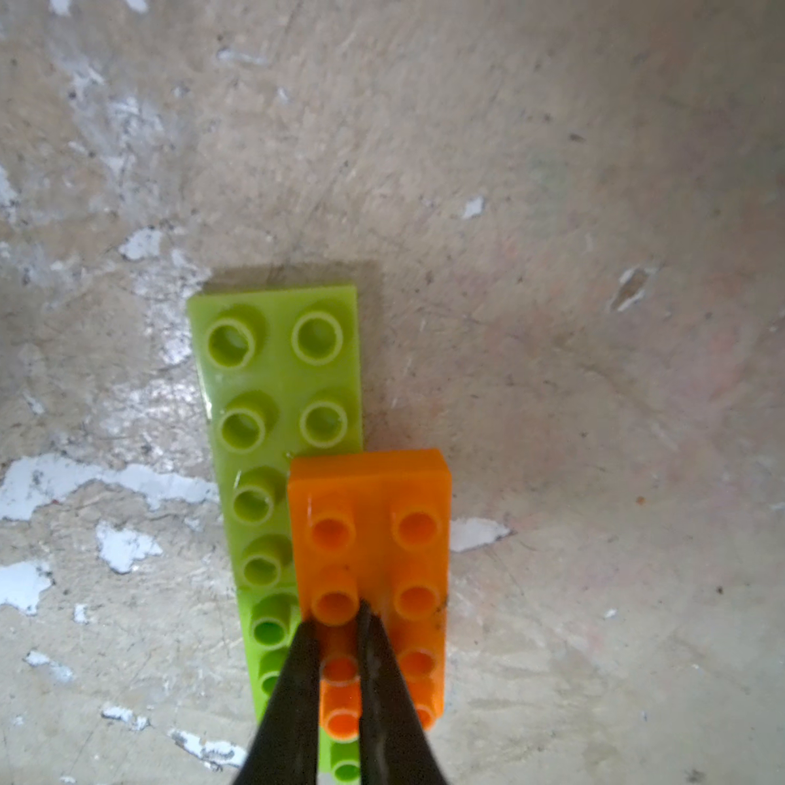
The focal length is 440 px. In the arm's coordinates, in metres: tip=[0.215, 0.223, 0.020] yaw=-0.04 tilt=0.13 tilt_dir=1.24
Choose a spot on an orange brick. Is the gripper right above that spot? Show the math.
Orange brick: pixel (372, 544)
Where the gripper would land: (336, 643)
Offset right in the image ≈ 0.007 m
Offset up in the image ≈ 0.024 m
Image right, in the arm's axes = (cos(yaw), sin(yaw)) = (cos(-0.04), sin(-0.04)) = (0.999, -0.040)
Image up, in the arm's axes = (-sin(yaw), cos(yaw)) = (0.040, 0.999)
Move = offset right * image right + offset up * image up = 0.007 * (0.999, -0.040) + 0.024 * (0.040, 0.999) = (0.008, 0.024) m
Goal = tip + move = (0.215, 0.223) + (0.008, 0.024) = (0.223, 0.247) m
Length of the move = sqrt(0.008^2 + 0.024^2) = 0.025 m
Lined up (within 0.02 m)? 0.025 >= 0.02, so no
